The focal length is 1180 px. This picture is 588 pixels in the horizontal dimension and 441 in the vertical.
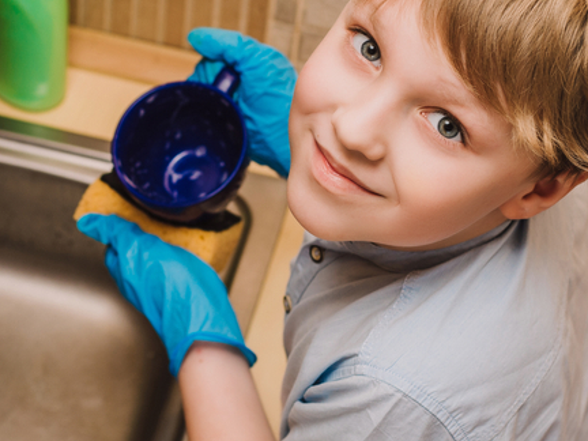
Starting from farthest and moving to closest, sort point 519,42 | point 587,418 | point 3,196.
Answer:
point 3,196
point 587,418
point 519,42

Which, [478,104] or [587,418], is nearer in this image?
[478,104]

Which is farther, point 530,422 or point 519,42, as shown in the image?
point 530,422

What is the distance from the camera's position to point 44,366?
4.16 ft

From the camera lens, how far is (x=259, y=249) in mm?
1208

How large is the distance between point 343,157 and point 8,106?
0.65 meters

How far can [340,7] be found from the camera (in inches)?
48.8

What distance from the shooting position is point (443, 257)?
840mm

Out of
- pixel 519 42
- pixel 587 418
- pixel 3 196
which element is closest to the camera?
pixel 519 42

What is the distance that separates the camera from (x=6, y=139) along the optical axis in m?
1.26

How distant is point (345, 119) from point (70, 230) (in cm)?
61

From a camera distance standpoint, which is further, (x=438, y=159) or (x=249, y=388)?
(x=249, y=388)

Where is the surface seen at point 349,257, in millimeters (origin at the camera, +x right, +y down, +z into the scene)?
(41, 29, 912)

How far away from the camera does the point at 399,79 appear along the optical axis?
727 millimetres

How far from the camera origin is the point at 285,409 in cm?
89

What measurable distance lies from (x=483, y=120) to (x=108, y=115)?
688 millimetres

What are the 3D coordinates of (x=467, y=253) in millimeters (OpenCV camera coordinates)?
(118, 23, 832)

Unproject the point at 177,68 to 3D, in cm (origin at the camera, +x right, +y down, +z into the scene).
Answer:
(-13, -17, 135)

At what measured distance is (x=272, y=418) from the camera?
1.08 metres

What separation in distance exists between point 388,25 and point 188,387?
38 cm

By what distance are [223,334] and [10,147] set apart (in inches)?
16.2

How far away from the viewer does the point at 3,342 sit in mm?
1280

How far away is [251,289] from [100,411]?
22 cm
